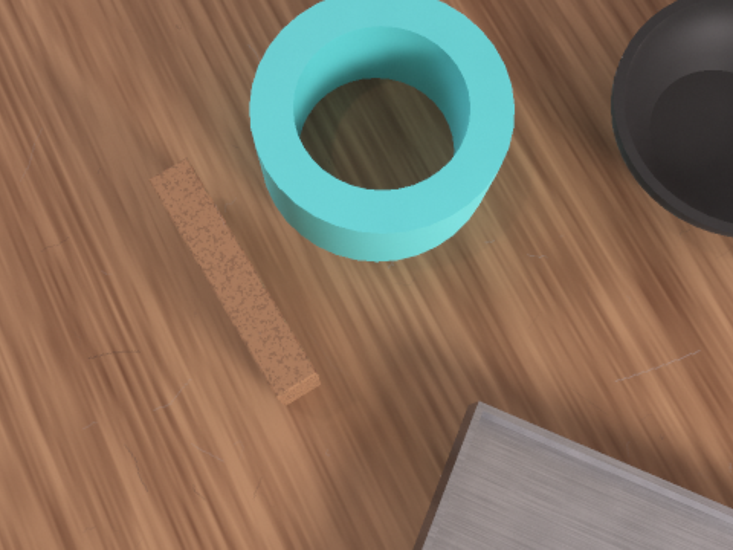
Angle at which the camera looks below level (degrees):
77
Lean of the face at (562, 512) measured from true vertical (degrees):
90
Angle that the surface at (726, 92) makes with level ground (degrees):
0
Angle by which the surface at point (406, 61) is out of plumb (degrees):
0
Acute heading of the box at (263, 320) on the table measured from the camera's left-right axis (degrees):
58
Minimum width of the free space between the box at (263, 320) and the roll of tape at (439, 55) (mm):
26
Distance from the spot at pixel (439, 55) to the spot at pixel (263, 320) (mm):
142
